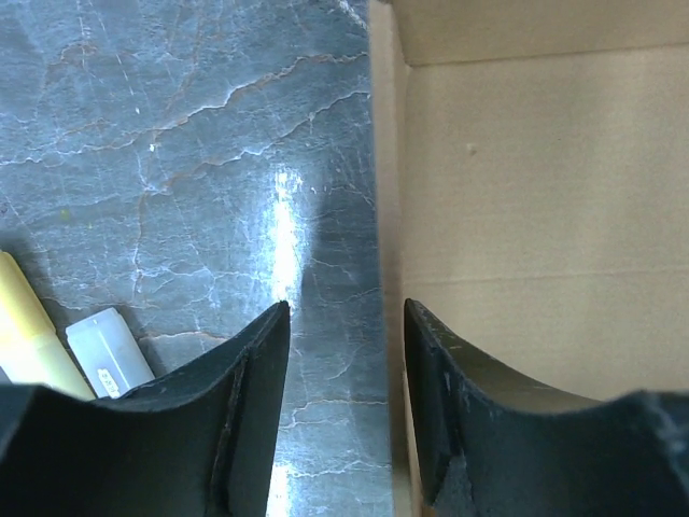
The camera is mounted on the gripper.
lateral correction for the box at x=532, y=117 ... right: 6.6 cm
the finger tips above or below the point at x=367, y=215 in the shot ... below
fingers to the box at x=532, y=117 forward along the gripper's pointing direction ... 5.1 cm
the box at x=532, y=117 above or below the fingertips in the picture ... above
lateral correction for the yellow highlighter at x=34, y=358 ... left: 12.5 cm
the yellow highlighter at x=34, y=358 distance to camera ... 16.8 cm
